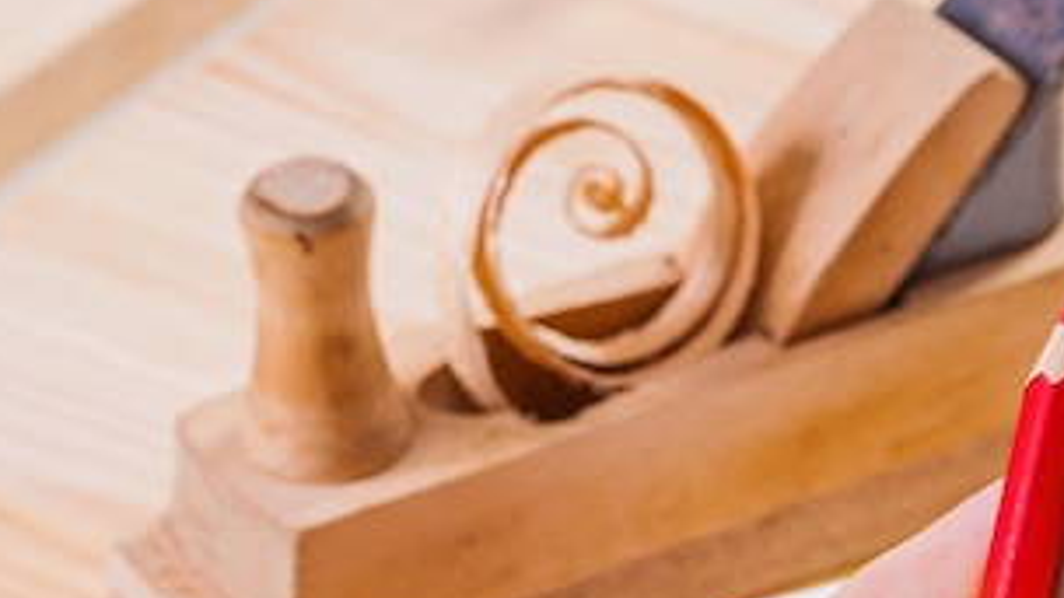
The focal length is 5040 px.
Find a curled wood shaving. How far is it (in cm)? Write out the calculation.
Pixel: (603, 201)
Edge pixels: (470, 396), (705, 110)
Apparent span = sqrt((705 - 470)^2 + (396 - 110)^2) = 370 px
True span: about 6.5 cm
Distance from the camera = focal length * true span / apparent span = 5040 * 6.5 / 370 = 88.5 cm
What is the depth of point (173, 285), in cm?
99.4
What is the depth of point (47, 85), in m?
1.067
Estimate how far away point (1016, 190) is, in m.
0.891
